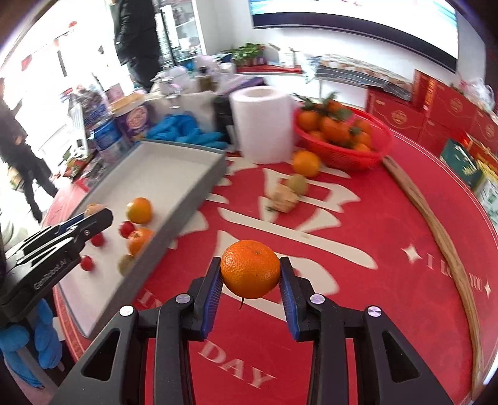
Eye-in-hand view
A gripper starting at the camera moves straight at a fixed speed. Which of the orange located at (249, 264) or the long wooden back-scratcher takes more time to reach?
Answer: The long wooden back-scratcher
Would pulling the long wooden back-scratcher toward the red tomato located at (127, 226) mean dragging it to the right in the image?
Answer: No
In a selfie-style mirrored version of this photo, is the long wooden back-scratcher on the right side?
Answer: No
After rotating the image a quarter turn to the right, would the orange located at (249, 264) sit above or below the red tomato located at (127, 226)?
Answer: Below
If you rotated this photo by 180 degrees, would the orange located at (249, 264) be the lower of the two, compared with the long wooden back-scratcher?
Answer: No
